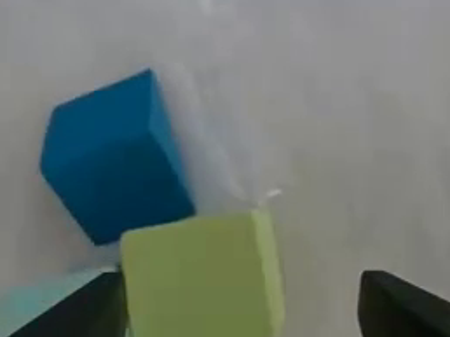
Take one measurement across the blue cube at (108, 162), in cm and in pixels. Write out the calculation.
Real span ≈ 3.3 cm
Endpoints: (47, 184), (174, 140)
Span in pixels = sqrt((174 - 47)^2 + (184 - 140)^2) = 134 px
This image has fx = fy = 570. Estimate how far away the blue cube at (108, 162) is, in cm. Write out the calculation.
Distance from the camera = focal length * real span / span in pixels = 570 * 3.3 / 134 = 14.0 cm
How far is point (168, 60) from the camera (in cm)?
15.0
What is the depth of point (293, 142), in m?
0.14
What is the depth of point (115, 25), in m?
0.15
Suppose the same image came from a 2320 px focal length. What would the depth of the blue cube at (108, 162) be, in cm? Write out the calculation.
Distance from the camera = focal length * real span / span in pixels = 2320 * 3.3 / 134 = 57.1 cm
